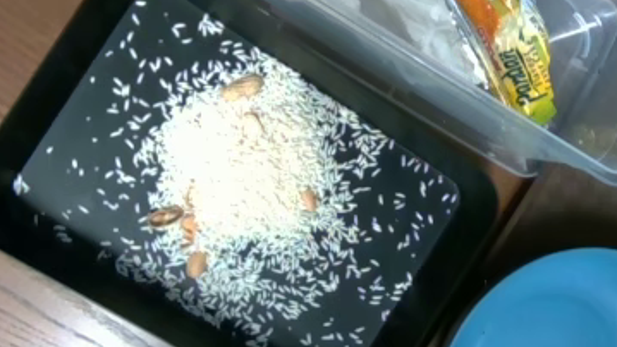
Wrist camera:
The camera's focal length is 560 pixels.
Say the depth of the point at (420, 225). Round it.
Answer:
Maybe 15 inches.
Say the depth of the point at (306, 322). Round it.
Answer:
Maybe 15 inches.
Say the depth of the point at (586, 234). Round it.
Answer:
Maybe 15 inches.
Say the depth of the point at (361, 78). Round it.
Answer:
Maybe 14 inches.
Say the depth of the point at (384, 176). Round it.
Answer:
Maybe 15 inches.
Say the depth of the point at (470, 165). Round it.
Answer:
Maybe 15 inches.
